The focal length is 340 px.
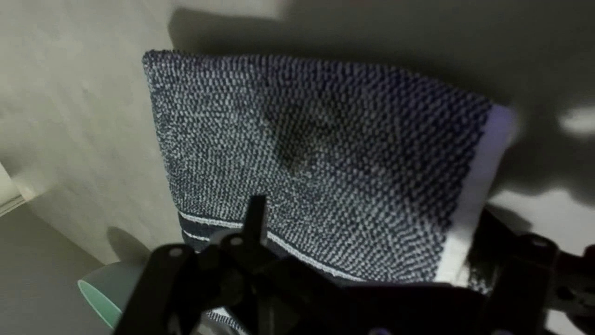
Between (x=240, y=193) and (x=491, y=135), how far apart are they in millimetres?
132

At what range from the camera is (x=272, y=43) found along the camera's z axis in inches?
7.36

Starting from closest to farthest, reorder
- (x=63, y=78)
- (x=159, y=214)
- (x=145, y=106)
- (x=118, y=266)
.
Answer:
(x=145, y=106)
(x=63, y=78)
(x=159, y=214)
(x=118, y=266)

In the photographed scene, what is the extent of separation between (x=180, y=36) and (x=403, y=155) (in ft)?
0.544

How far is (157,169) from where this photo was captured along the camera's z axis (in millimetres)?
339

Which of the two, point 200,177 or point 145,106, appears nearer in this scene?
point 200,177

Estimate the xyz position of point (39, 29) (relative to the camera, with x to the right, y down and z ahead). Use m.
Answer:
(-0.237, -0.128, 0.312)

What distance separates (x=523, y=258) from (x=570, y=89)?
0.072m

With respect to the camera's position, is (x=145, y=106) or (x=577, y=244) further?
(x=145, y=106)

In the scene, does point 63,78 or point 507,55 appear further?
point 63,78

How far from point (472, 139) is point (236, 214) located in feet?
0.454

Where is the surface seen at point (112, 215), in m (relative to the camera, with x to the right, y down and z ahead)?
(-0.269, 0.066, 0.493)

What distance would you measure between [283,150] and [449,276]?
9.5 centimetres

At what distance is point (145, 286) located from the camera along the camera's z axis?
9.3 centimetres

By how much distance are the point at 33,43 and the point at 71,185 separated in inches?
10.14

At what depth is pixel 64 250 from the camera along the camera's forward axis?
75.0cm

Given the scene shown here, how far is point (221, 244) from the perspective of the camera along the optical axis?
11.4 centimetres

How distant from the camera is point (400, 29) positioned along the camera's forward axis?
148 mm

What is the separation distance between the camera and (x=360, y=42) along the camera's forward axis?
6.31 inches

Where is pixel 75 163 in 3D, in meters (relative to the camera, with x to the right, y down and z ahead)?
(-0.301, -0.008, 0.459)

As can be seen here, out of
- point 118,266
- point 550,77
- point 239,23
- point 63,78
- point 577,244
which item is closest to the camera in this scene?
point 550,77

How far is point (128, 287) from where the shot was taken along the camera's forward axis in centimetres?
44.0

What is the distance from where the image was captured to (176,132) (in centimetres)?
20.3
